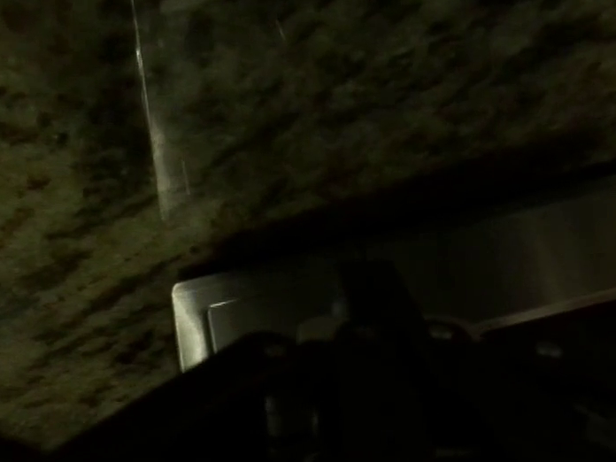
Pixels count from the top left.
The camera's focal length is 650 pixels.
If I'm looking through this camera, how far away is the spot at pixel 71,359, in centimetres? Roughly 34.9 centimetres
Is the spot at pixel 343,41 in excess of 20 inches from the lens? No
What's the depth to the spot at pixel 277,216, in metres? Roughly 0.303 metres
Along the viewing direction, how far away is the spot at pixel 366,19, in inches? Roughly 9.2 inches
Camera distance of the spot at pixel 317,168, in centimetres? Roughly 28.6 centimetres
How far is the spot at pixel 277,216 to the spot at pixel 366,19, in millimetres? Roughly 103 millimetres
